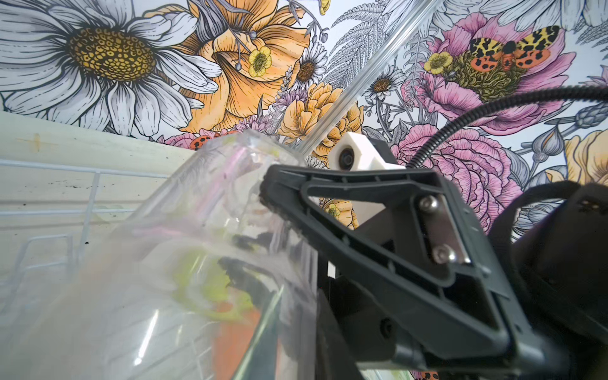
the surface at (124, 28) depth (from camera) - 319mm
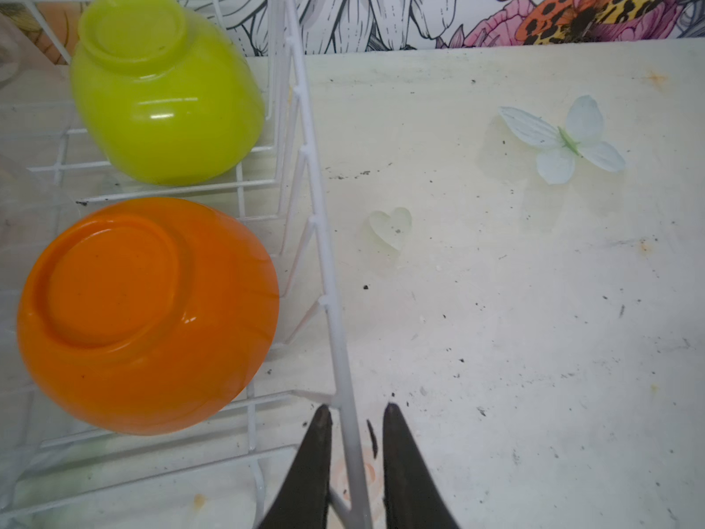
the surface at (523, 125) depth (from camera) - 265mm
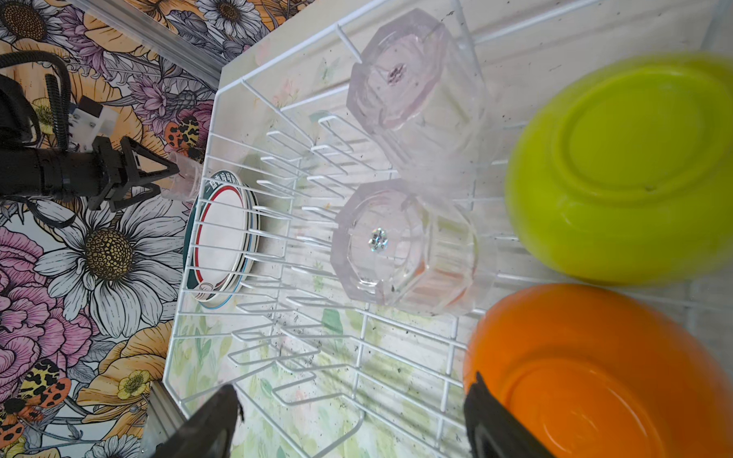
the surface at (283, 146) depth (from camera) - 435mm
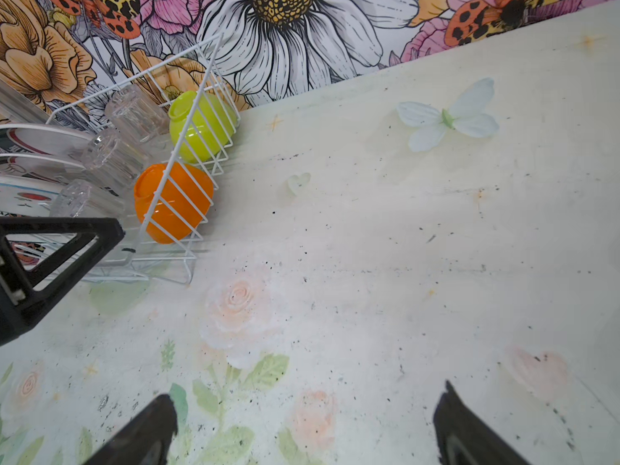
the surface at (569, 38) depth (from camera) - 321mm
